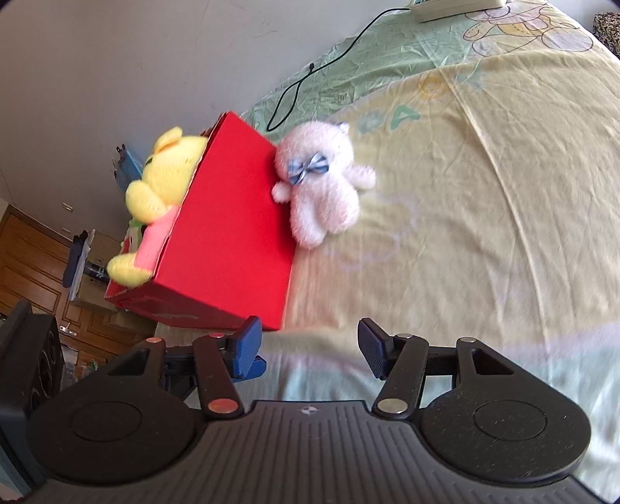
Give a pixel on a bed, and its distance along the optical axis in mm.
(x=484, y=202), 178 mm
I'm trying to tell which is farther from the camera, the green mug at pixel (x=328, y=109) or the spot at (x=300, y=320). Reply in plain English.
This image doesn't seem to have a green mug in it.
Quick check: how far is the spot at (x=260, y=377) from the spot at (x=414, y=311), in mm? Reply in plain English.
Just about 159 mm.
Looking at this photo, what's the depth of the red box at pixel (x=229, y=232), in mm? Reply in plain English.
About 245 mm from the camera.
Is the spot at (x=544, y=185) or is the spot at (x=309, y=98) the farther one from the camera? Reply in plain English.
That's the spot at (x=309, y=98).
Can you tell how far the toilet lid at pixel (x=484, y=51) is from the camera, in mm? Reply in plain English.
This photo doesn't show any toilet lid.
